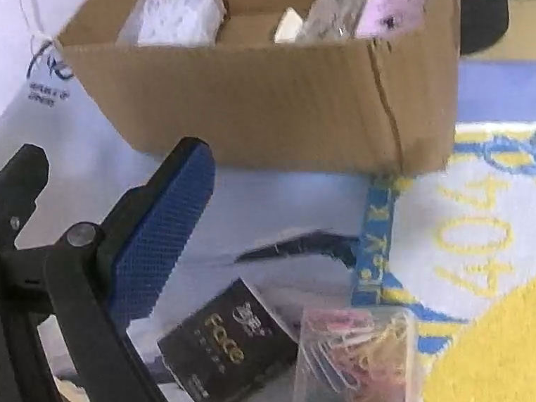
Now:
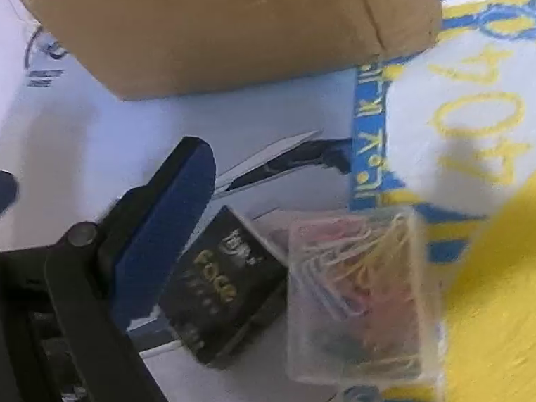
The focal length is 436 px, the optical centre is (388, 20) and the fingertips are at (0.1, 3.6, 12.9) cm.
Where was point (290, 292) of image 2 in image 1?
[298, 364]
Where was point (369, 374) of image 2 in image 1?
out of view
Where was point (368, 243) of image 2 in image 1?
[371, 334]
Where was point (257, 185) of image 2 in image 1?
[267, 261]
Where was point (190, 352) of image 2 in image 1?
[193, 398]
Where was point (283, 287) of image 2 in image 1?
[287, 357]
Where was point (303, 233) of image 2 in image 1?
[314, 318]
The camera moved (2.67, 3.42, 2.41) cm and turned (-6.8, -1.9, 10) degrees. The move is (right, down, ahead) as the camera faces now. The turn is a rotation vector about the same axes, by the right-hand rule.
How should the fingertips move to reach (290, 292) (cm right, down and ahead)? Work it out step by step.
Same point in image 1: (298, 364)
Lens distortion: too large to triangulate
Estimated depth ≈ 13.4 cm
Right of the camera ≈ -3.6 cm
Down from the camera ≈ 10.0 cm
From the fingertips = (right, down, depth) - fingertips = (-3.6, 10.0, 13.4) - (0.1, 3.6, 12.9) = (-3.7, 6.4, 0.5) cm
If I closed now, would that point be between the fingertips? no
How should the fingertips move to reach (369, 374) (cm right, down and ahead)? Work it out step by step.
Same point in image 1: out of view, so can't triangulate
Estimated depth ≈ 10.9 cm
Right of the camera ≈ -0.6 cm
Down from the camera ≈ 11.8 cm
From the fingertips = (right, down, depth) - fingertips = (-0.6, 11.8, 10.9) - (0.1, 3.6, 12.9) = (-0.7, 8.2, -2.0) cm
If I closed now, would that point be between the fingertips? no
